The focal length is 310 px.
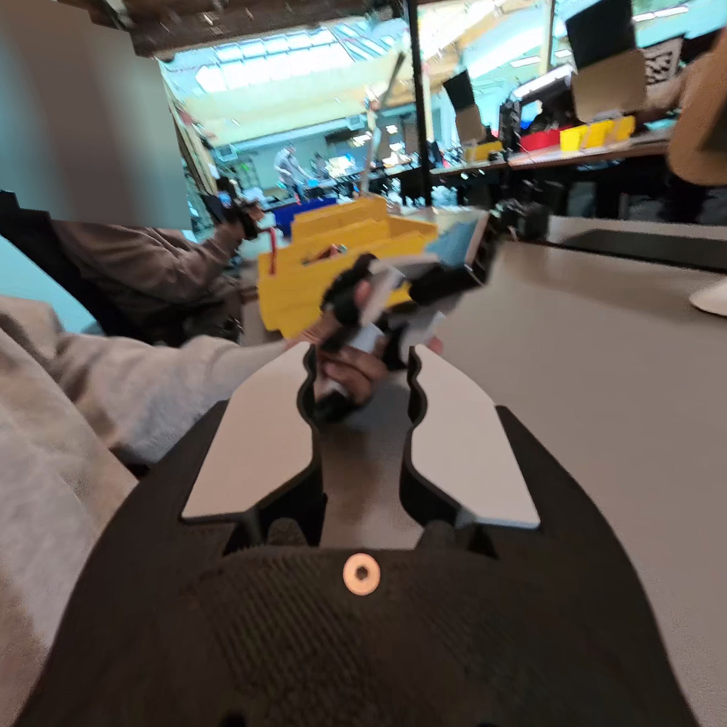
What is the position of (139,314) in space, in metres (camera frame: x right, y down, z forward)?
(-0.695, -0.151, 0.948)

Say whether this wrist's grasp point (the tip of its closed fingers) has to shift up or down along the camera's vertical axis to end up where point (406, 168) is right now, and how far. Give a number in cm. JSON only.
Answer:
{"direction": "up", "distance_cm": 256.3}

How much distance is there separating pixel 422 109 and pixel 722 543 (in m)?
1.758

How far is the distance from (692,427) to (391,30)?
23.410 feet

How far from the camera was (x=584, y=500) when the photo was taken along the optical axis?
0.067 metres

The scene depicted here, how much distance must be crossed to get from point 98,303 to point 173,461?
1.114 metres

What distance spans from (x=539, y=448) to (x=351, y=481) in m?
0.186

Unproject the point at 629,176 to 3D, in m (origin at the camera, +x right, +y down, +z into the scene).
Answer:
(1.305, -0.917, 1.497)

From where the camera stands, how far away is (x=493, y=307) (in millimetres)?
427

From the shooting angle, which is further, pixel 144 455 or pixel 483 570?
pixel 144 455

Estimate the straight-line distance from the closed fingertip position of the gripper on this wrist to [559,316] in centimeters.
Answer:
33.3

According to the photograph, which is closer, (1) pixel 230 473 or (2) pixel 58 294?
(1) pixel 230 473

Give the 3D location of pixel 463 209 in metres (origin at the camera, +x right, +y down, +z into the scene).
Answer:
(0.339, -0.520, 1.032)

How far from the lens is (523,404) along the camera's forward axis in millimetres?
268

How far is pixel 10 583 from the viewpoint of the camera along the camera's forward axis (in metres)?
0.160

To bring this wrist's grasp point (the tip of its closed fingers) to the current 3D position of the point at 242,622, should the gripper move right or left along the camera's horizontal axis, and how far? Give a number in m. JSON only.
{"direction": "left", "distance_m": 0.017}

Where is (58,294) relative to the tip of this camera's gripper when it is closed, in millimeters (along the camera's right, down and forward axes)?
(-3304, -747, 3163)

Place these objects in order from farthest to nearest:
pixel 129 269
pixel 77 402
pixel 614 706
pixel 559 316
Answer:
pixel 129 269 > pixel 559 316 > pixel 77 402 > pixel 614 706

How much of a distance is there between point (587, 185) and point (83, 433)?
309.4cm

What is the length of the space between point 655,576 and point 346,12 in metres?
7.324

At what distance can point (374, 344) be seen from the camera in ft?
0.907

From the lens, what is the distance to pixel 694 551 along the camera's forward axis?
15.9cm

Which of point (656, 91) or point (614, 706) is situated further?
point (656, 91)

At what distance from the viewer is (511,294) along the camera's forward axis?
0.448 metres

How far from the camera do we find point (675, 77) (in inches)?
68.96

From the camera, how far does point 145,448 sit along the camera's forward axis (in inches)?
11.20

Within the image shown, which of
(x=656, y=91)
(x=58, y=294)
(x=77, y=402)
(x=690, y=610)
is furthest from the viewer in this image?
(x=58, y=294)
